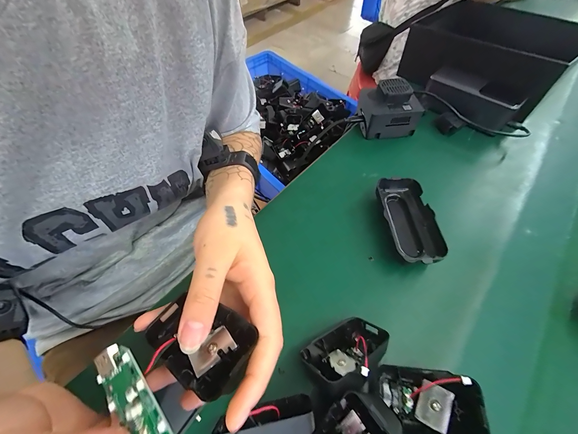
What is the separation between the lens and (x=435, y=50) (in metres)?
0.419

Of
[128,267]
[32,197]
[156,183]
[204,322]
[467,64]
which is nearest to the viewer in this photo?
[204,322]

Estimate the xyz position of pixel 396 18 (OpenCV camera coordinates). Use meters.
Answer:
(0.324, -0.598, 0.748)

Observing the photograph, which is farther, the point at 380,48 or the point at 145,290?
the point at 380,48

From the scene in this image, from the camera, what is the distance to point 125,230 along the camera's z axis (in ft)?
0.931

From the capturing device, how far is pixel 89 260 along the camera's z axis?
0.913ft

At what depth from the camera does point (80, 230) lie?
213 millimetres

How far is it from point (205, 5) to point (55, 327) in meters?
0.366

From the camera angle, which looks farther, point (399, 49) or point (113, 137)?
point (399, 49)

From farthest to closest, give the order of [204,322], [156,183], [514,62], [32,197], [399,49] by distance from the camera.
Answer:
1. [399,49]
2. [514,62]
3. [156,183]
4. [32,197]
5. [204,322]

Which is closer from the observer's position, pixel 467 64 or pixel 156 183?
pixel 156 183

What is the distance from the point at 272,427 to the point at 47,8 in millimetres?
271

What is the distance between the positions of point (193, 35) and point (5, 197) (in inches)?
6.54

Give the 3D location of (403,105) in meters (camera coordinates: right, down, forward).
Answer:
(0.165, -0.160, 0.359)

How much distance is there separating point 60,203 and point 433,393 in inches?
12.50

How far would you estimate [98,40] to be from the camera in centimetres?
14.9

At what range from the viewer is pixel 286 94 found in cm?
75.9

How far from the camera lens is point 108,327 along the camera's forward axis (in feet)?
0.986

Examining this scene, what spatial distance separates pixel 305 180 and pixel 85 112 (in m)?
0.267

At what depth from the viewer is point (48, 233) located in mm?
198

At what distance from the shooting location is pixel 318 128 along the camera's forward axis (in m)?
0.630

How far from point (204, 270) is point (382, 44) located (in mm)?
978

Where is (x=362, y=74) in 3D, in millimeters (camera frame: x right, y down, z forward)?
(278, -542, 947)
